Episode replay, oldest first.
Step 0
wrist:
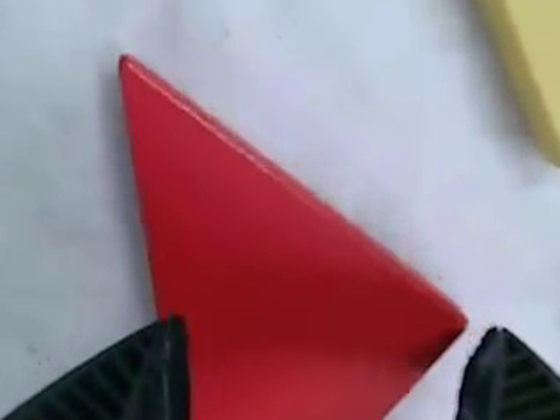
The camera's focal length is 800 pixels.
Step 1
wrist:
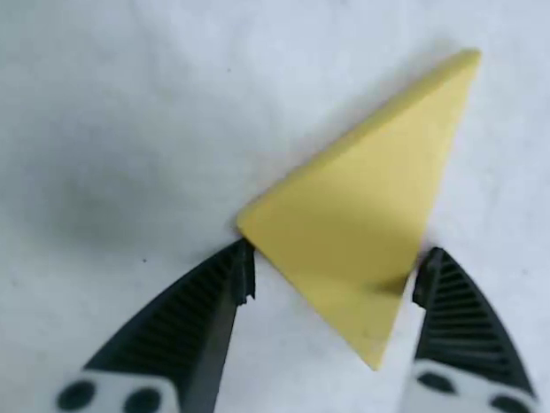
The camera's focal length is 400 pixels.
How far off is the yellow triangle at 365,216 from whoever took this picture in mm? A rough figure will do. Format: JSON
{"result_mm": 109}
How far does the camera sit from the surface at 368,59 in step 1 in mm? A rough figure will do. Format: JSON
{"result_mm": 93}
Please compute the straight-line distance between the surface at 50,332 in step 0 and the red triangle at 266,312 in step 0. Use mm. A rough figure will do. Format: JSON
{"result_mm": 40}
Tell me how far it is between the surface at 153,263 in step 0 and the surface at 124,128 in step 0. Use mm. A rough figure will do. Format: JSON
{"result_mm": 23}
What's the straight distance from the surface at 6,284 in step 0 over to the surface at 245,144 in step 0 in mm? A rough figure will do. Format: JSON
{"result_mm": 49}
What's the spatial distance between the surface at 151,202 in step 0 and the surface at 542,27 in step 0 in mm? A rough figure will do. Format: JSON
{"result_mm": 61}
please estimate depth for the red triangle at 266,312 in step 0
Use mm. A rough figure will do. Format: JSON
{"result_mm": 124}
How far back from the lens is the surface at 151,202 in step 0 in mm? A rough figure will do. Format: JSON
{"result_mm": 119}
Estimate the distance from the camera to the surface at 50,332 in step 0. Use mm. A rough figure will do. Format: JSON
{"result_mm": 136}
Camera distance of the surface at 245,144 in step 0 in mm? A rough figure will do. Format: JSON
{"result_mm": 122}
